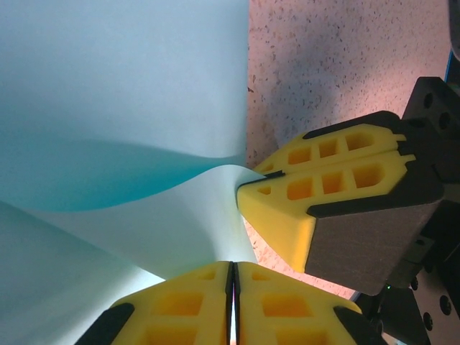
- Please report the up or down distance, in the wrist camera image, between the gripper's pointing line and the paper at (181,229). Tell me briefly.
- Looks like 0.9 centimetres up.
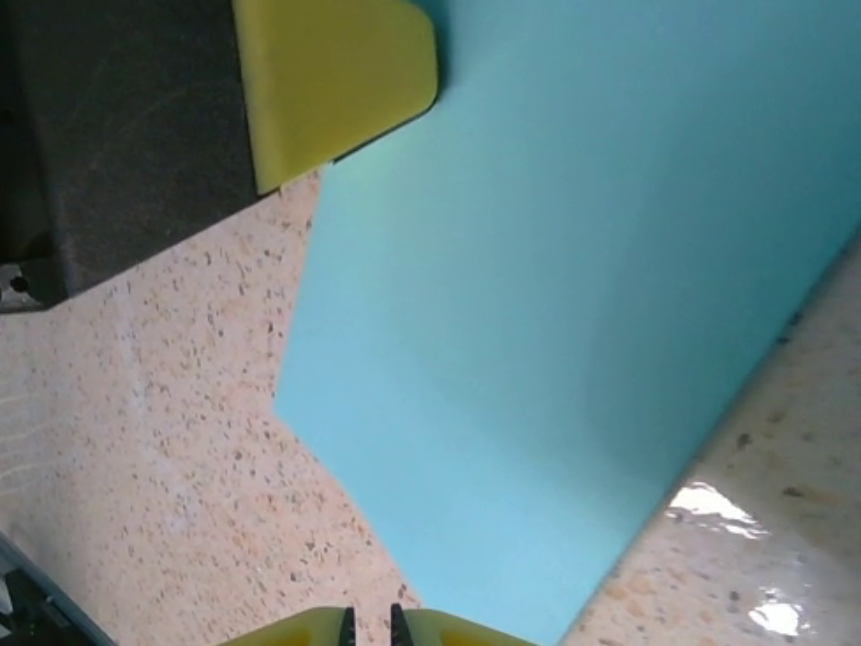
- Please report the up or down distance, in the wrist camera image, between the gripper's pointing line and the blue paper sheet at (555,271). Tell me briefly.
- Looks like 3.9 centimetres up.
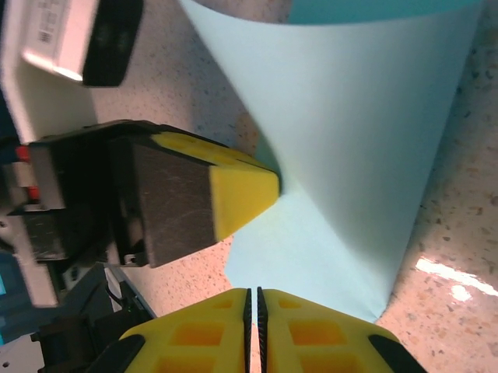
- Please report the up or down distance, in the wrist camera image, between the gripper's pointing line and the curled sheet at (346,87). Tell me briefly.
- Looks like 5.7 centimetres up.
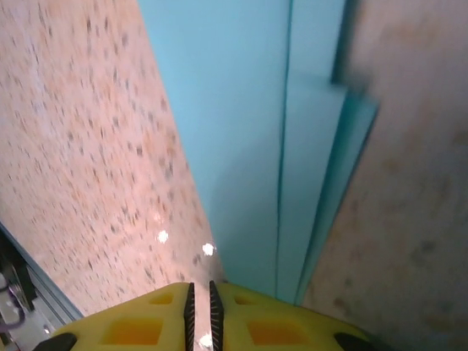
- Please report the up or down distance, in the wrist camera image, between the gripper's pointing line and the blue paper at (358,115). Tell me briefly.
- Looks like 5.8 centimetres up.
